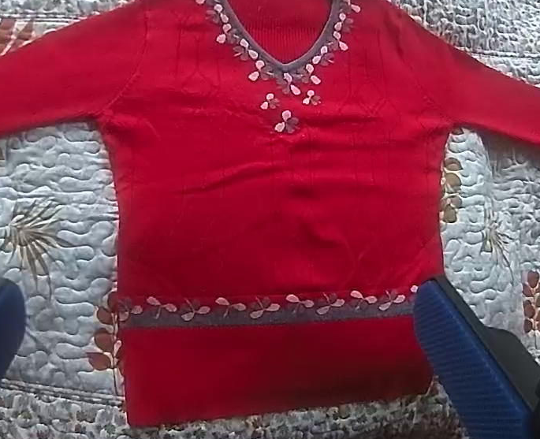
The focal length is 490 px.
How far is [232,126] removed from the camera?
1.940 ft

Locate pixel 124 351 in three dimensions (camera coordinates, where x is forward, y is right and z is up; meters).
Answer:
(0.517, -0.159, -0.153)

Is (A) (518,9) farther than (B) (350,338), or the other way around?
(A) (518,9)

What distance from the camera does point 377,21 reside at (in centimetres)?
65.5

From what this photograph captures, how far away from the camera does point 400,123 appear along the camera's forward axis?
2.084ft

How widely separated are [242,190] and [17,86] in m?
0.319

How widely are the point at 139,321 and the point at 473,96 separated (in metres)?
0.571

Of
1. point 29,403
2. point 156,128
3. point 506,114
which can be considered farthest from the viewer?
point 506,114

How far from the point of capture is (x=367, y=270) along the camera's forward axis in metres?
0.580

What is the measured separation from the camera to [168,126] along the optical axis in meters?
0.575

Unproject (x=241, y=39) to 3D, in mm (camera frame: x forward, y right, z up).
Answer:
(616, -36, 240)

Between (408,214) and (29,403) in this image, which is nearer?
(29,403)

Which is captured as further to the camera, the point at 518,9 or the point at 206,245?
the point at 518,9

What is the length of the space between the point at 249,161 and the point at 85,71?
0.243 m

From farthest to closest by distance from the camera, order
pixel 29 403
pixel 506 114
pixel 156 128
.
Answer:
1. pixel 506 114
2. pixel 156 128
3. pixel 29 403

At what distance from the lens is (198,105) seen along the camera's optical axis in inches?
23.13

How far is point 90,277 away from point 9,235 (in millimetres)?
109

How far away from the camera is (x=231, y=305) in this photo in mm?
546

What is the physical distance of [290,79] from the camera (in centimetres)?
62.0

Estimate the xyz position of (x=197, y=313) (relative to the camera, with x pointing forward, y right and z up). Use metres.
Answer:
(0.540, -0.080, -0.108)

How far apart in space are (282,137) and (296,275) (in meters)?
0.173

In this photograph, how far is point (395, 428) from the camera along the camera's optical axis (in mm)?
580

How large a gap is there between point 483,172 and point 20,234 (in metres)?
0.624
